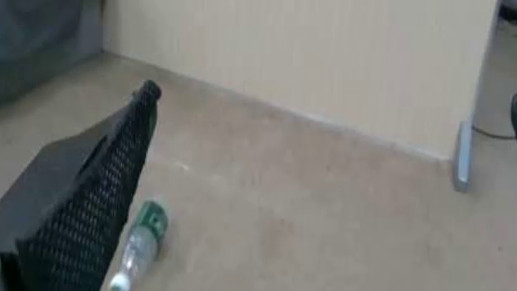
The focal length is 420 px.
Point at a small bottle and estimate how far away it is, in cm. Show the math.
Position in the image: (150, 227)
Edges: (125, 246), (153, 259)
Span in pixels = sqrt((153 - 125)^2 + (259 - 246)^2) = 31 px
Real span: about 5.0 cm
Distance = focal length * real span / span in pixels = 420 * 5.0 / 31 = 67.7 cm
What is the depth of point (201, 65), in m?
1.356
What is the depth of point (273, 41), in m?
1.288
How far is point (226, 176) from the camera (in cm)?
98.1
